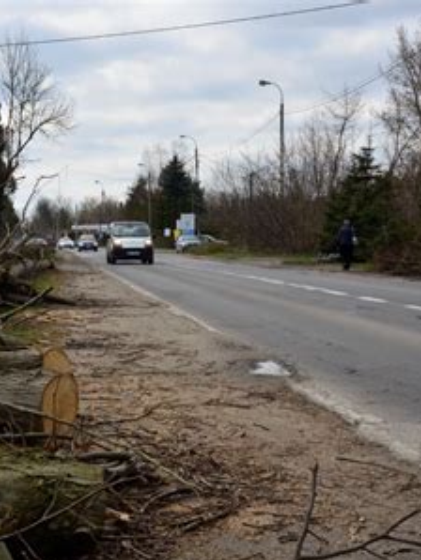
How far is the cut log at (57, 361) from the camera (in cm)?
558.6
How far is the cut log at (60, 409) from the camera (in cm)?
500.4
